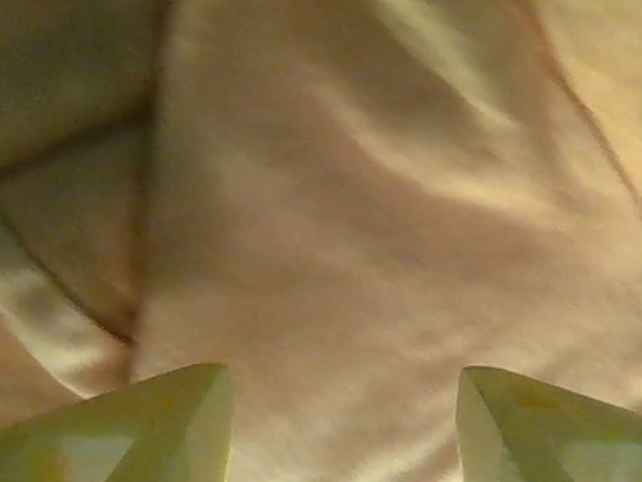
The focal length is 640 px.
* **the cloth at (352, 86) distance (gripper tips):** 5.4 cm
